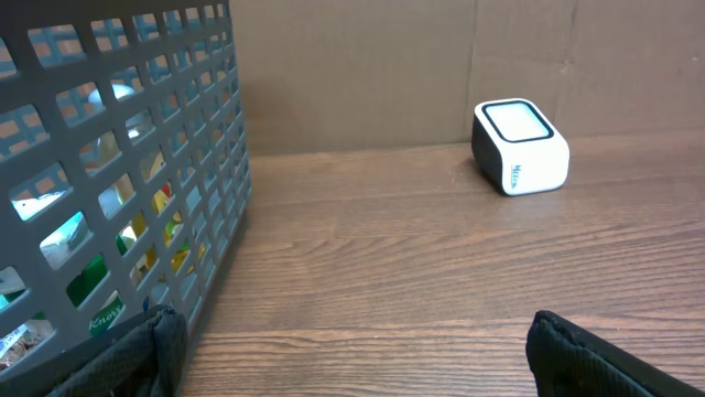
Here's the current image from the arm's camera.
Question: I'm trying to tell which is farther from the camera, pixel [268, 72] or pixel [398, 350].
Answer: pixel [268, 72]

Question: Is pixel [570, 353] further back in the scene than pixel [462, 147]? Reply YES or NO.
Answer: NO

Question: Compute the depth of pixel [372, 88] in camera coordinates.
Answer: 58 cm

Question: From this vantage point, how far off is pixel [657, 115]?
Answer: 59 cm

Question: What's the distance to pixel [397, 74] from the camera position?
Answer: 57 cm

